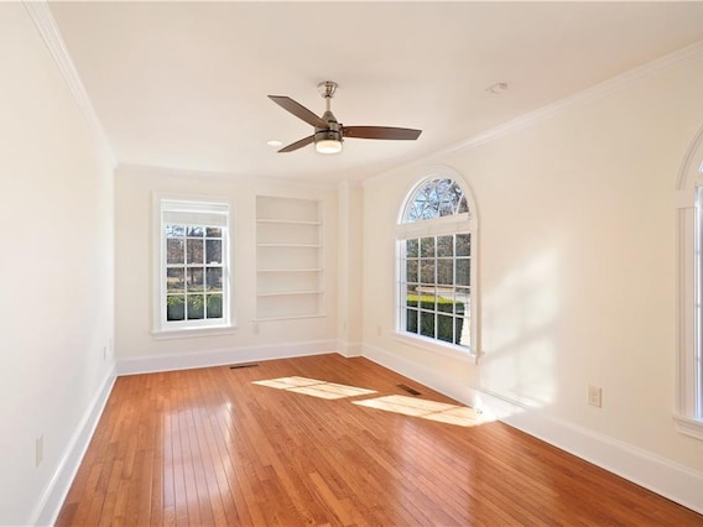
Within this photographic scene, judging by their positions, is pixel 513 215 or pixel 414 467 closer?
pixel 414 467

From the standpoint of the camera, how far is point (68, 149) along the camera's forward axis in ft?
7.94

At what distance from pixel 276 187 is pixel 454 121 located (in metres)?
2.94

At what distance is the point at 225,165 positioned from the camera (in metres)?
4.61

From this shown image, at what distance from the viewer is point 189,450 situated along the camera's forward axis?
9.18 feet

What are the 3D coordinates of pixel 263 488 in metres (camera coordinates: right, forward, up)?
(-0.53, 2.35, -1.34)

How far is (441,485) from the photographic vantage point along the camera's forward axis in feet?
7.86

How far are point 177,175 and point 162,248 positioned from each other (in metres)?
0.94

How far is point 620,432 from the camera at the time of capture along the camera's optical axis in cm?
254

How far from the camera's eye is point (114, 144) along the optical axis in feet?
12.4

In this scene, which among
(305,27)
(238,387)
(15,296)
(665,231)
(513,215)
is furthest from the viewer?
(238,387)

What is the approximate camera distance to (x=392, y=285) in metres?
4.95

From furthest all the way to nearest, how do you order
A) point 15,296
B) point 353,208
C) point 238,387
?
point 353,208
point 238,387
point 15,296

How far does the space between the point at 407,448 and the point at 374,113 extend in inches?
98.4

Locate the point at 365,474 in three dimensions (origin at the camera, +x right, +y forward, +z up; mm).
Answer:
(89, 2501, -1340)

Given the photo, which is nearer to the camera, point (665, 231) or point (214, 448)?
point (665, 231)

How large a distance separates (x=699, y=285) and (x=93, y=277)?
4.17 metres

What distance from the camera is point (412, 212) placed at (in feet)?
15.4

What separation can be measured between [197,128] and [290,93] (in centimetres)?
112

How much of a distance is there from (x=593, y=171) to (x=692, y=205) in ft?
2.08

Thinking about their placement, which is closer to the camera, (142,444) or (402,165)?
(142,444)

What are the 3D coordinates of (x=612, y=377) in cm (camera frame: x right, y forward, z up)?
(170, 260, -75)

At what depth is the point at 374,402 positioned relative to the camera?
12.4 feet
